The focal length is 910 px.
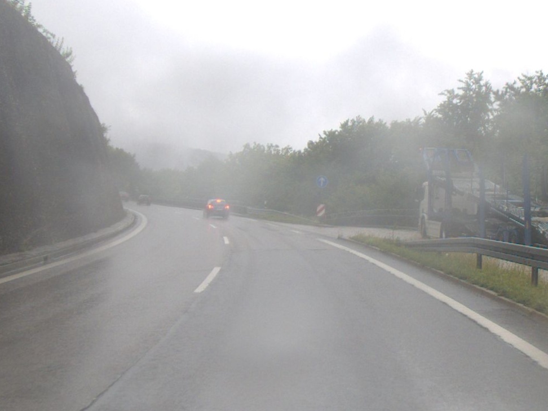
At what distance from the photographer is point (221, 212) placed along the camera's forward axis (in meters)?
71.5

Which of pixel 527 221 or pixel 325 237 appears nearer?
pixel 527 221

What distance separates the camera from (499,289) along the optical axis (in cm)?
1462

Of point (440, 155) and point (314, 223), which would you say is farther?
point (314, 223)

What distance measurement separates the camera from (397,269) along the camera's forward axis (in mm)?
20791

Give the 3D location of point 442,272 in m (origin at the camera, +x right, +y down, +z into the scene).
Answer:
(3.64, 1.39, 19.50)

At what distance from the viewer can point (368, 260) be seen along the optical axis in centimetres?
2399

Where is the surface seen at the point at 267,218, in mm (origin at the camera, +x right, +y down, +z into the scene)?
(-458, 979, 71557)

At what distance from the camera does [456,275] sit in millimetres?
17777

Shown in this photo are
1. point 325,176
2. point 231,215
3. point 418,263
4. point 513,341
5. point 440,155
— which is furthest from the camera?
point 231,215

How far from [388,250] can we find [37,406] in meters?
21.2

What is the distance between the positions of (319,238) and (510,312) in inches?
1850

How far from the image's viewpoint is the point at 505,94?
73752mm

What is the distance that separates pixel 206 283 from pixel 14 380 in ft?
31.8

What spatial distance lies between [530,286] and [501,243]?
1711 cm

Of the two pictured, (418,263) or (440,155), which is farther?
(440,155)

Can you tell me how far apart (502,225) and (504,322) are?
27.0 m

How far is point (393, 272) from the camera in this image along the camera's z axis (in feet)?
67.2

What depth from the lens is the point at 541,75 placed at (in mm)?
66354

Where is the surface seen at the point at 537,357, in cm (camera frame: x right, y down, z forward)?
(260, 143, 883)

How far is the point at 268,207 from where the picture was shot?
75.4 meters

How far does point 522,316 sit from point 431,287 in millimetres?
4106

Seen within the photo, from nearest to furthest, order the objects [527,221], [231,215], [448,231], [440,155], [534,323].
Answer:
[534,323], [527,221], [448,231], [440,155], [231,215]
